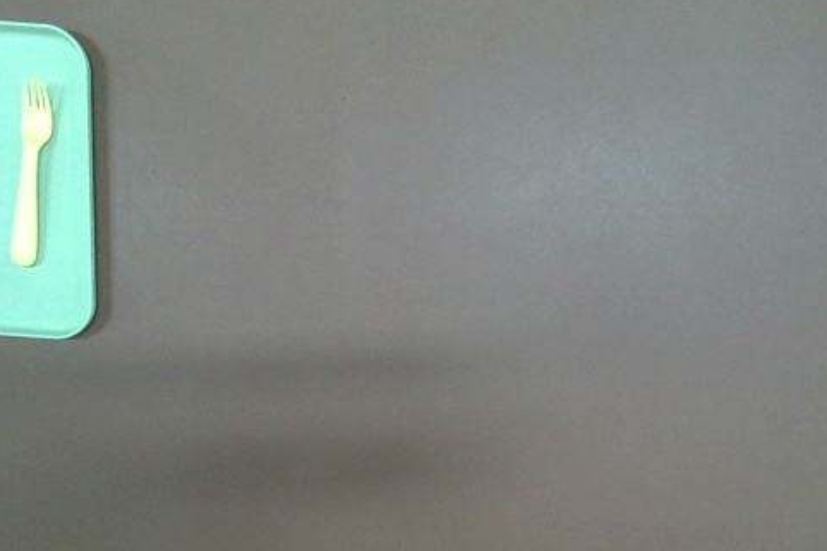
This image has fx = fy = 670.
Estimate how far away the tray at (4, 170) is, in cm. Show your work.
Physical size ≈ 26.6 cm
Endpoints: (4, 23), (4, 333)
Apparent size = 333 - 23 = 310 px
Depth = focal length * physical size / apparent size = 670 * 26.6 / 310 = 57.5 cm
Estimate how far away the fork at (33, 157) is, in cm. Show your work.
Physical size ≈ 15.9 cm
Endpoints: (25, 266), (39, 82)
Apparent size = sqrt((39 - 25)^2 + (266 - 82)^2) = 185 px
Depth = focal length * physical size / apparent size = 670 * 15.9 / 185 = 57.6 cm
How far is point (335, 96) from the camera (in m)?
0.56
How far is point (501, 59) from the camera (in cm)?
54.8
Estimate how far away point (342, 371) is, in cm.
60.1
